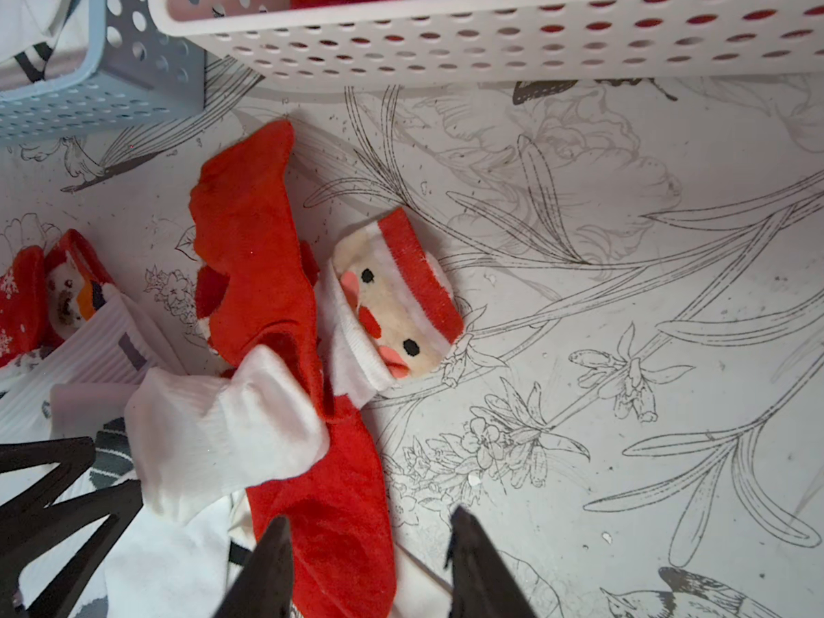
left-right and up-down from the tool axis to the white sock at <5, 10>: 28 centimeters left and 10 centimeters up
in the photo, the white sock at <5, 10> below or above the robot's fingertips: above
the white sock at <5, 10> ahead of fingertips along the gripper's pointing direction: 33 centimeters
